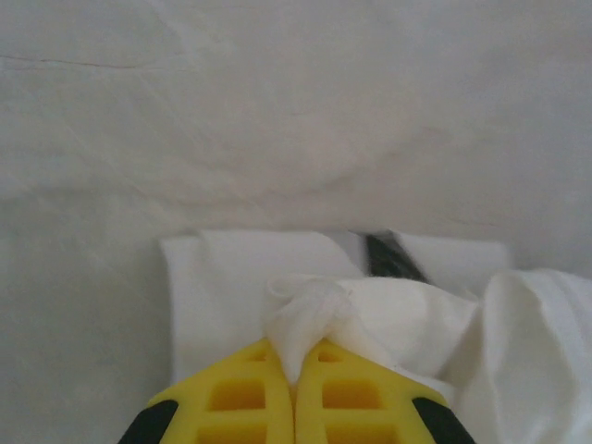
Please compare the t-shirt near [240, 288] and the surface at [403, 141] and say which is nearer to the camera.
The t-shirt near [240, 288].

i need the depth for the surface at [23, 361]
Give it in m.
0.11 meters.

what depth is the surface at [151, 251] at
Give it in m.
0.14 meters.

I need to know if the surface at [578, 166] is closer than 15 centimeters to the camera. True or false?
False.

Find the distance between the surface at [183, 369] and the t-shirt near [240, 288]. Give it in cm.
4 centimeters.

